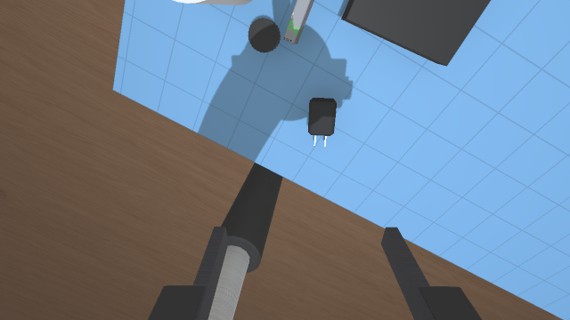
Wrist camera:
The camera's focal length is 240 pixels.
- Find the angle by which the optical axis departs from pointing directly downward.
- 28 degrees.
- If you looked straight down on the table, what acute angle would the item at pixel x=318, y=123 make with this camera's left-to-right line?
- 90 degrees.
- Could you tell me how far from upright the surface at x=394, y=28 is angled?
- 79 degrees.
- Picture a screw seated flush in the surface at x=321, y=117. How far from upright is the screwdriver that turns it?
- 0 degrees.
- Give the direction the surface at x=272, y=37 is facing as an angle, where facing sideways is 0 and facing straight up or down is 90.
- 89 degrees.
